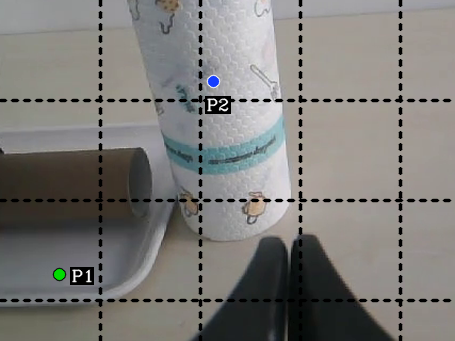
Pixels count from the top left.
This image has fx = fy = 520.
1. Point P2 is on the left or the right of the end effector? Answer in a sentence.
Horizontally, point P2 is offset from the gripper to the left.
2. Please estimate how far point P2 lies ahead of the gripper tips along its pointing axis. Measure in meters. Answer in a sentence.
Projected onto the approach axis, the distance from the fingertips to point P2 comes to 0.187 m.
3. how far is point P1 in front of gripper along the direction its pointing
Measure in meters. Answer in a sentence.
The axial distance from the jaws to point P1 is 0.199 m.
